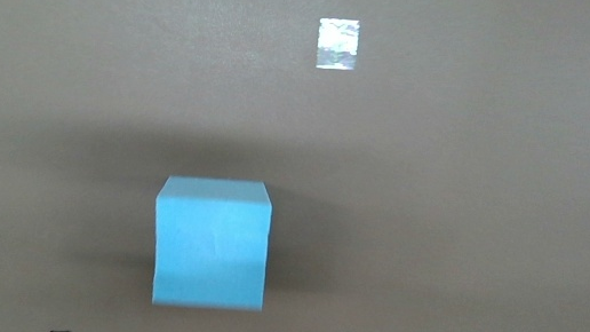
- For a two-finger grasp, how wide is the pale shiny square? Report lengths in cm. Reply in plain English.
- About 2.6 centimetres.
- camera to the blue block distance pls
Report lengths in cm. Reply in plain English.
- Somewhere near 23.3 centimetres.
- If you stretched a string from the blue block @ [212, 244] straight to the pale shiny square @ [340, 45], how long would it be? Report lengths in cm. Reply in plain English.
- That's roughly 15.0 centimetres.
